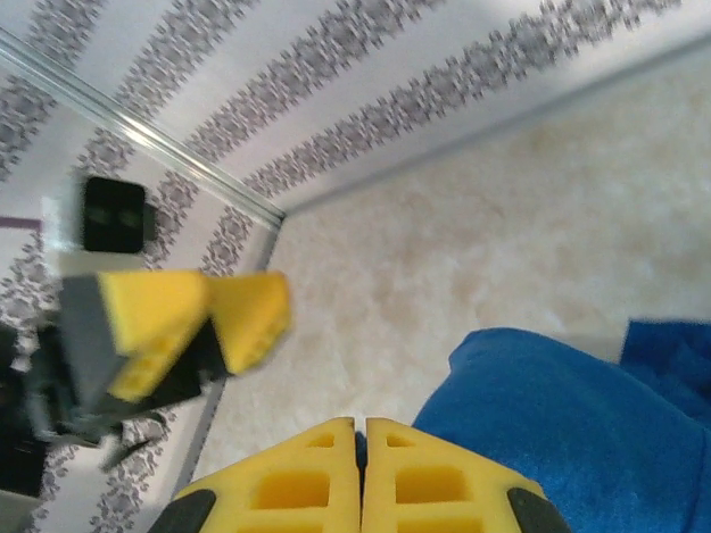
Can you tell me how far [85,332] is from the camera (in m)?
0.17

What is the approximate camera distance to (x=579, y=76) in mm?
514

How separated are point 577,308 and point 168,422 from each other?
2.333ft

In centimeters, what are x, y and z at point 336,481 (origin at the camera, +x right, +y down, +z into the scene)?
(-0.3, 3.2, 6.6)

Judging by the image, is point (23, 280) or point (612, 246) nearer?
point (612, 246)

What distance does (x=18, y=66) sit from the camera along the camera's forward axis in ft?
2.32

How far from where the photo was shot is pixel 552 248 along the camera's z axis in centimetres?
44.4

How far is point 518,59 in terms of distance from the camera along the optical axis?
522 mm

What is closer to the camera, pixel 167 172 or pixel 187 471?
pixel 187 471

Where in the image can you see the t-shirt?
[580,416]

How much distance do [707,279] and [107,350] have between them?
1.302ft

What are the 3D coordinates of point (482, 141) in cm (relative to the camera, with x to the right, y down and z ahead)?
(16.9, -16.6, 59.5)

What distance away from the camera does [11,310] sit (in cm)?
66.9

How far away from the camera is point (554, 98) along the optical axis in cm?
54.0

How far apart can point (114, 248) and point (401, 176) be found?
51.8cm

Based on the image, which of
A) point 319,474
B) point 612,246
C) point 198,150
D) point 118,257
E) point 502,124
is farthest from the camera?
point 198,150

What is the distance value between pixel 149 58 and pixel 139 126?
175 mm

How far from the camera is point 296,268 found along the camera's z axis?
31.73 inches
